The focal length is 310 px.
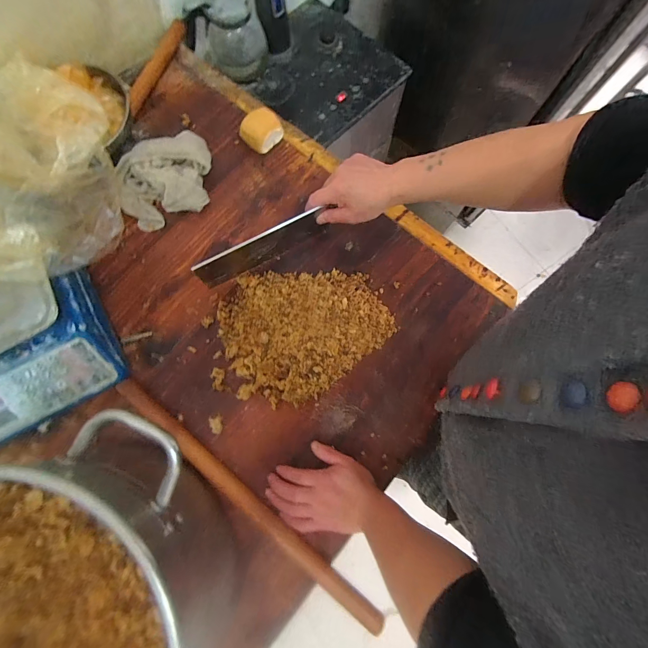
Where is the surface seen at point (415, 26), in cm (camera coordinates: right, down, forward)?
(20.4, -66.5, 70.4)

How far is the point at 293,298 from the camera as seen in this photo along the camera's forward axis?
477mm

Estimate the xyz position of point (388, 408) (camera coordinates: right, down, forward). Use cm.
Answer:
(9.7, 12.9, 47.7)

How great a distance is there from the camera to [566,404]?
0.168 m

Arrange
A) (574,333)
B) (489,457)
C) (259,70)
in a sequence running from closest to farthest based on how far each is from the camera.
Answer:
(574,333)
(489,457)
(259,70)

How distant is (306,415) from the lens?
1.554ft

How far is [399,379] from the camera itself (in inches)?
19.08

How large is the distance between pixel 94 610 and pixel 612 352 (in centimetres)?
49.4

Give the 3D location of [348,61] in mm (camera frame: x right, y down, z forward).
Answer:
(54, -578, 693)

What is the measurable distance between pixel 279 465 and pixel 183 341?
0.240m

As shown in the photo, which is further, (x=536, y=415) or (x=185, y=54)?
(x=185, y=54)

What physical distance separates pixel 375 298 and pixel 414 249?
11.3 cm

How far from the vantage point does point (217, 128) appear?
1.873 ft

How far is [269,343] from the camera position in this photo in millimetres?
473

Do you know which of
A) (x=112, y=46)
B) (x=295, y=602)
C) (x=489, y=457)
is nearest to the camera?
(x=489, y=457)

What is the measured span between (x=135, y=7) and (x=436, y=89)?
2.387 feet

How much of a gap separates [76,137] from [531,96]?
111.3 cm

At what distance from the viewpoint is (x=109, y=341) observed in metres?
0.455

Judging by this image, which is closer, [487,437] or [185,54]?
[487,437]

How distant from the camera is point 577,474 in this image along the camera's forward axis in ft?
0.482

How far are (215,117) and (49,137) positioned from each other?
0.843 feet

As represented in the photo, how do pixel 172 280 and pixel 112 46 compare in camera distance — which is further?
pixel 112 46

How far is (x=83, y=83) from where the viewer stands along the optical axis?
477 millimetres
